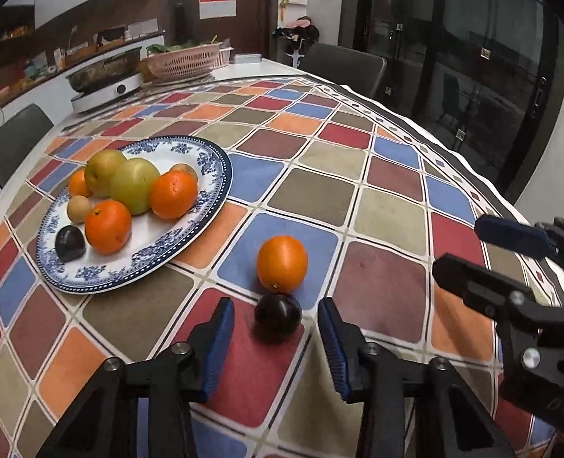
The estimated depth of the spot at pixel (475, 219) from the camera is 213 millimetres.
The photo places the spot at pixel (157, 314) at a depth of 129 millimetres.
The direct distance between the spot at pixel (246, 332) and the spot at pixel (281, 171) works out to 160 millimetres.
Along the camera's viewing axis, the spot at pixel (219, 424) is 89 millimetres out.
